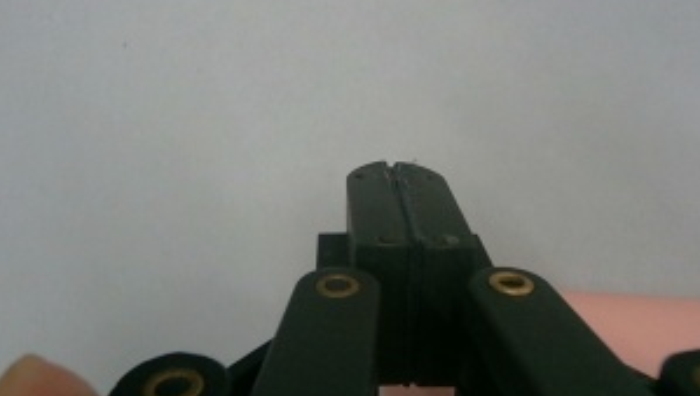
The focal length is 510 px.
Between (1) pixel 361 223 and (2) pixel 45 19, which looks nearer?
(1) pixel 361 223

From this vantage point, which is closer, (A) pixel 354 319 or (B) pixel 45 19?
(A) pixel 354 319

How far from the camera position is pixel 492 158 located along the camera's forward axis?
0.139 m

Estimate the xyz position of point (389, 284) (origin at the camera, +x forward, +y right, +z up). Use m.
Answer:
(0.085, 0.007, -0.015)

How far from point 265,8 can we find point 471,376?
0.131 m

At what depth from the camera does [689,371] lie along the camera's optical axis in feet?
0.198

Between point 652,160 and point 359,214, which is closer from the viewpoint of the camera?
point 359,214

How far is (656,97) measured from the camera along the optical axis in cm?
14.4

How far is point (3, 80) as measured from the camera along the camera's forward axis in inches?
6.22

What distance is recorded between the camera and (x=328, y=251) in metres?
0.095

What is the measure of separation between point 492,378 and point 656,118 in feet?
0.354

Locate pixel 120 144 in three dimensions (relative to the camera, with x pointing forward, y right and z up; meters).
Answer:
(0.147, -0.066, 0.015)

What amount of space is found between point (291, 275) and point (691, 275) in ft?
0.327

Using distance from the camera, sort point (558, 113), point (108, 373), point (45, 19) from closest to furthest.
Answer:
point (108, 373) < point (558, 113) < point (45, 19)

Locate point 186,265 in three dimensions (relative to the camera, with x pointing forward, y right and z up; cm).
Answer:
(13.1, -4.3, -1.8)

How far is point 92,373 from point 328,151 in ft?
0.270

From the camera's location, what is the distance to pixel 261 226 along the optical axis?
0.135m

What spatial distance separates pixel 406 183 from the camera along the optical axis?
0.105 meters

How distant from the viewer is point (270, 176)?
14.0cm

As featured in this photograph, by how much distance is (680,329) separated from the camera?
93 millimetres

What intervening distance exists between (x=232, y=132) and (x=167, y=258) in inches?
1.57

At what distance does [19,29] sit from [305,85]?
0.318 feet

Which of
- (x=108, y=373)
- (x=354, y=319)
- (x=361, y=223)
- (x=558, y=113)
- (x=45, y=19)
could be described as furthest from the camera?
(x=45, y=19)
